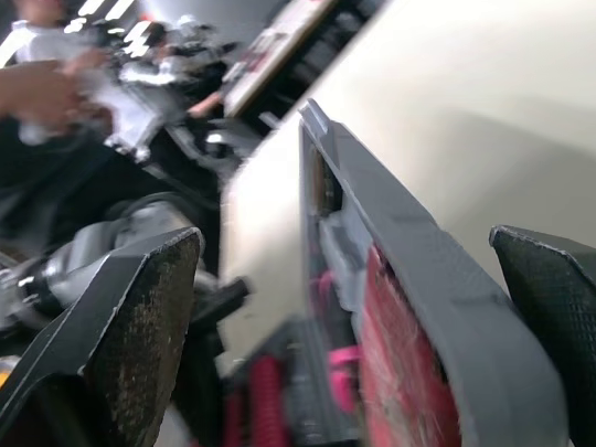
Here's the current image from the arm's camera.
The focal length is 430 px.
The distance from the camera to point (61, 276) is 30.5 centimeters.
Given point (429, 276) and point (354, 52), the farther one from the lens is point (354, 52).
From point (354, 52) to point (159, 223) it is 47.6 centimeters.
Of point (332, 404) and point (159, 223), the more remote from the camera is point (159, 223).
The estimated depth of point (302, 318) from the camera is 27.0 centimeters.
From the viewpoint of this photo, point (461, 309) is 6.7 centimeters away.
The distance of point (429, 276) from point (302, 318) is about 20.3 centimeters.
